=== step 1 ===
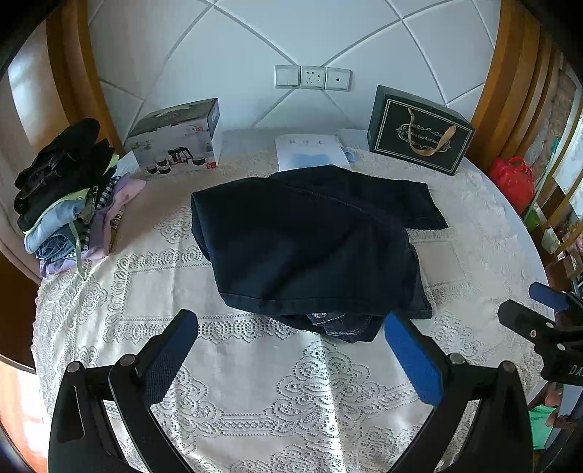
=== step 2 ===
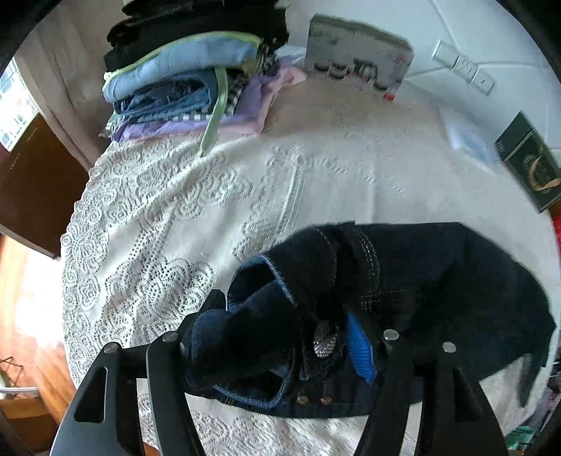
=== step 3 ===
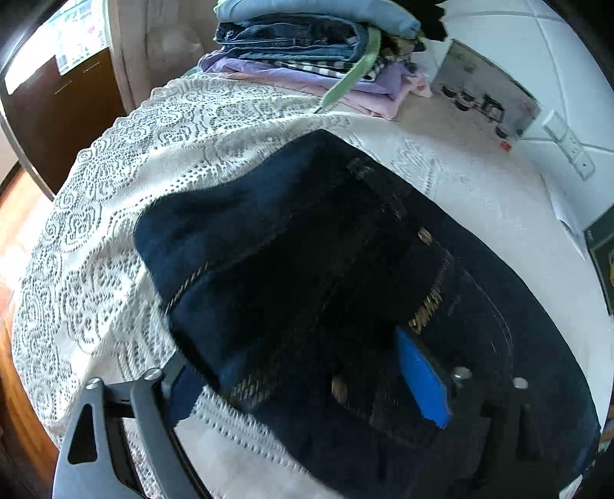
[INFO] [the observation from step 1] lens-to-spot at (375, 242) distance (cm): 27
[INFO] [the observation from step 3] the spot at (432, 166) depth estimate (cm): 22
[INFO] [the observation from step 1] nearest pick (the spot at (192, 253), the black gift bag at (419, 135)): spot at (192, 253)
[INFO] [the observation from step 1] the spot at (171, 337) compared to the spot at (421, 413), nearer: spot at (171, 337)
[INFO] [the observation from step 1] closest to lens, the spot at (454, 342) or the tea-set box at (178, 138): spot at (454, 342)
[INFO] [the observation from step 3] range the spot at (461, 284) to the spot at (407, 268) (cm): 5
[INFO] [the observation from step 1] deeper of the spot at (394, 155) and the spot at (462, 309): spot at (394, 155)
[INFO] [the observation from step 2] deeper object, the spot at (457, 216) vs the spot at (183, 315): spot at (457, 216)
